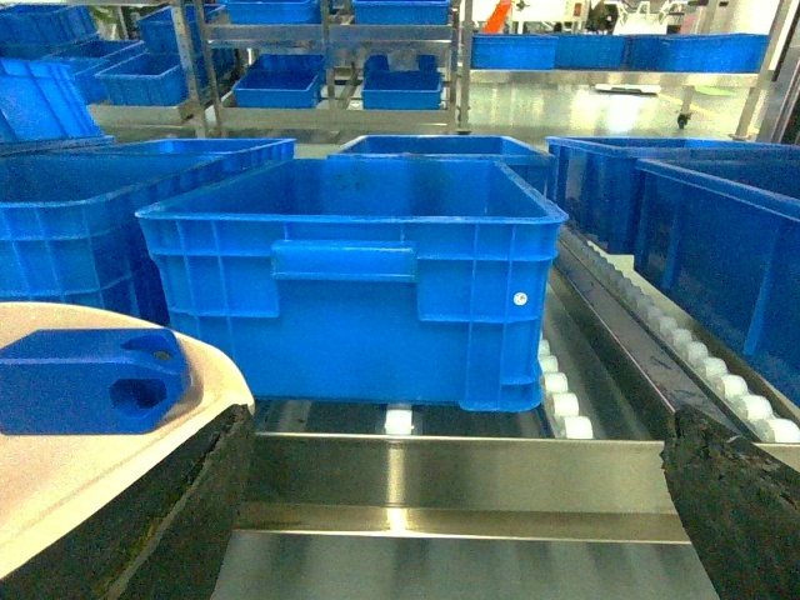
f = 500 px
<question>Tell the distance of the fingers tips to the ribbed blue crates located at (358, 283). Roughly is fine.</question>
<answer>about 28 cm</answer>
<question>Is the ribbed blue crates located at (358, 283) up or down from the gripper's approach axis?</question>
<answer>down</answer>
